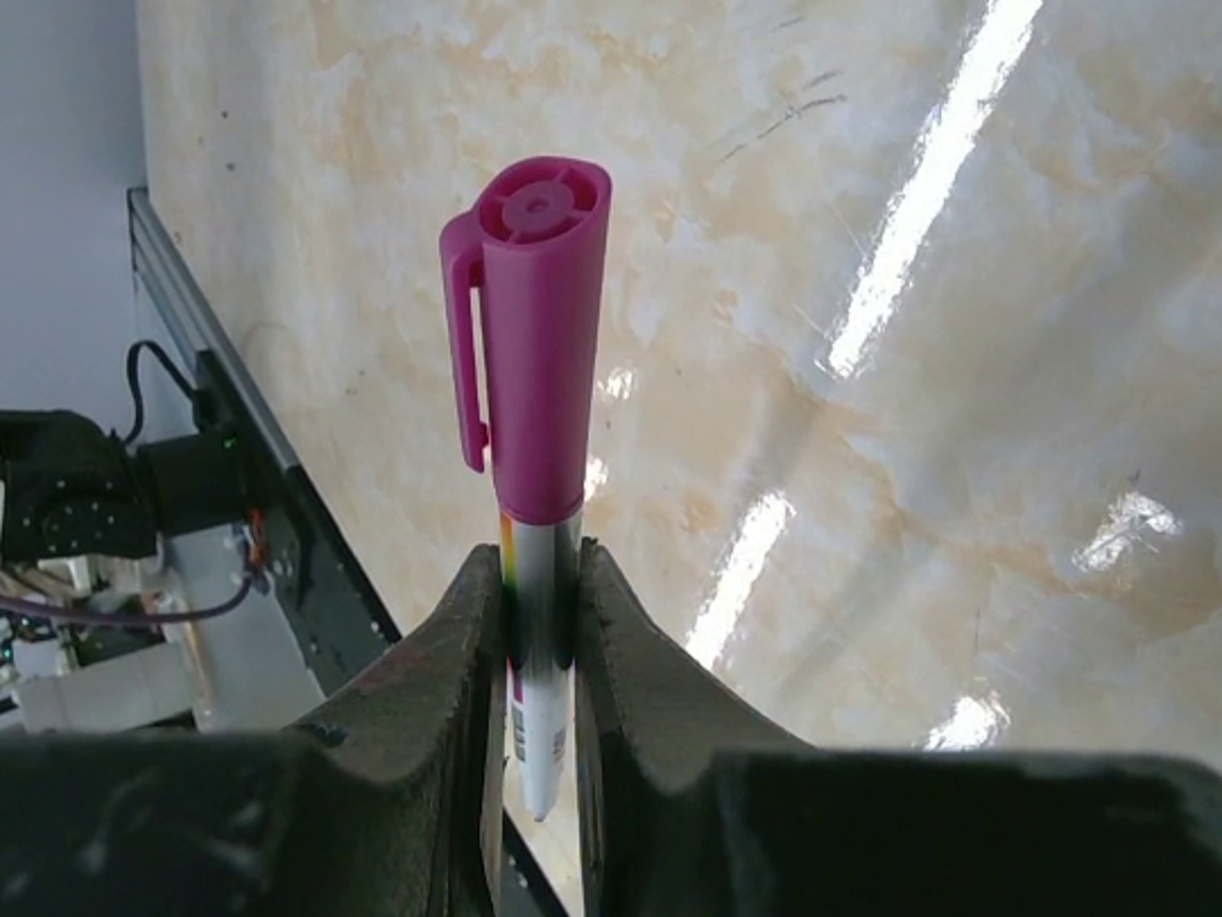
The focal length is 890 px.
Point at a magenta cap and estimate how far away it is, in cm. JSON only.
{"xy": [528, 243], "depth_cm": 7.3}
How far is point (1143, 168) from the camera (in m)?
0.135
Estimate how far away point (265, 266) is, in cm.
49.0
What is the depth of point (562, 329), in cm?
8.0
